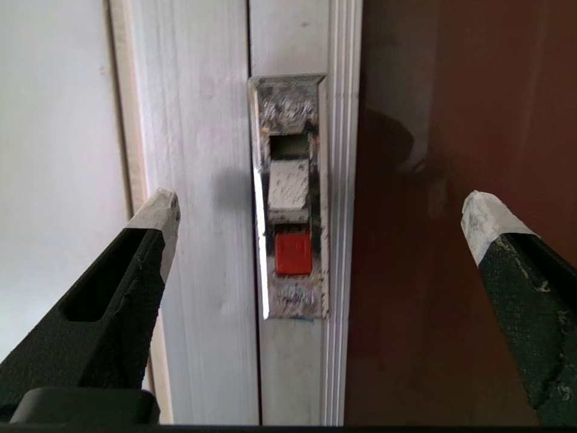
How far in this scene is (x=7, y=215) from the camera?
38.1cm

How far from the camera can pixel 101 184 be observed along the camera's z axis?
14.31 inches

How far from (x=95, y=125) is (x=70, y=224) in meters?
0.101

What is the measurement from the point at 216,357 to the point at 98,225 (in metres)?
0.169

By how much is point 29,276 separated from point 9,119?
155mm

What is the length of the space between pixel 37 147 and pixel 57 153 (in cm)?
2.0

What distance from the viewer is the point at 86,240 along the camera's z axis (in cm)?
37.9

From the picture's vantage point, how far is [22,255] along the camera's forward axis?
391mm

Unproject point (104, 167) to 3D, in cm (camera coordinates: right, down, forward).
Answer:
(-17.0, -4.5, 35.9)

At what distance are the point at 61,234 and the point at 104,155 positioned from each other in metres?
0.095

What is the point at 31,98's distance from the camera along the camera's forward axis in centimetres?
34.9

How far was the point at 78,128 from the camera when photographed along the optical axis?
0.352m

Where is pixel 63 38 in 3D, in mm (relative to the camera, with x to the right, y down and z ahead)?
(-192, -152, 332)

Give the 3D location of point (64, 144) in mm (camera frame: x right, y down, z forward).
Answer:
(-206, -66, 357)

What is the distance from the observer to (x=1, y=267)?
15.61 inches

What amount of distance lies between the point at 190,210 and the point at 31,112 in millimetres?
175

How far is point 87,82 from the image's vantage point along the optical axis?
1.114 feet

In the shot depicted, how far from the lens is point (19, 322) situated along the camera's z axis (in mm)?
410
